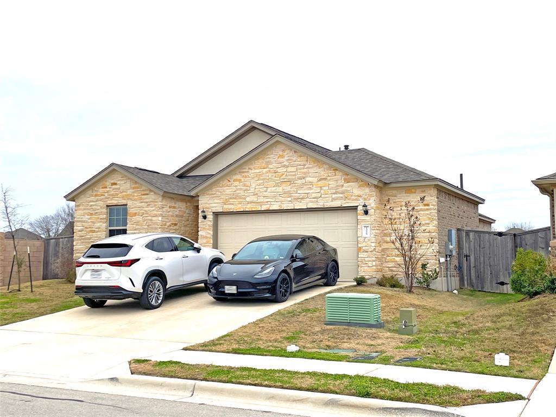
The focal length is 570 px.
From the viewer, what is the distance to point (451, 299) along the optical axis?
16031 mm

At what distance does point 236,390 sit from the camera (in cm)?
688

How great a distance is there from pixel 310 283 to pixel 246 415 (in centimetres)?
891

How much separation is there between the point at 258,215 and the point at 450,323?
29.5 feet

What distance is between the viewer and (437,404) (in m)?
6.04

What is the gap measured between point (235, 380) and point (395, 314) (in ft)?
19.5

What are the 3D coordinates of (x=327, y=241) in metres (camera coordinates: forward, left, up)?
(17.94, -1.56, -1.06)

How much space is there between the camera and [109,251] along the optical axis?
13102 millimetres

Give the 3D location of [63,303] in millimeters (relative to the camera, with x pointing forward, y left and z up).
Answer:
(14922, 5640, -2509)

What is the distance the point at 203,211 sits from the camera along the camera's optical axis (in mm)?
19453

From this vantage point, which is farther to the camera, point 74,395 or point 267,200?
point 267,200

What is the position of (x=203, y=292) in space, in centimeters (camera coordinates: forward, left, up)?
(1578, 206, -235)

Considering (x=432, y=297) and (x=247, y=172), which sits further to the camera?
(x=247, y=172)

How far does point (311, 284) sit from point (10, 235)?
12.2 m

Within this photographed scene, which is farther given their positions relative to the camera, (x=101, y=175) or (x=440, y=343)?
(x=101, y=175)

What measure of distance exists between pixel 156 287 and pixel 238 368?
626 cm

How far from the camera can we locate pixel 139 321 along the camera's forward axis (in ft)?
40.1

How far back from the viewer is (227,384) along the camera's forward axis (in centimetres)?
705

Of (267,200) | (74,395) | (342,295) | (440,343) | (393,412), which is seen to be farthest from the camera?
(267,200)

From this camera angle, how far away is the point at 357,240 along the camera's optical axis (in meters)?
17.5

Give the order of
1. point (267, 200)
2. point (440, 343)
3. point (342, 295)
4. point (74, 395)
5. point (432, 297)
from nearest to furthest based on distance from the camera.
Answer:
point (74, 395) < point (440, 343) < point (342, 295) < point (432, 297) < point (267, 200)

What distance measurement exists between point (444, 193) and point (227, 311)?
922 cm

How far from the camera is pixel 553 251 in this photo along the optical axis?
1401 cm
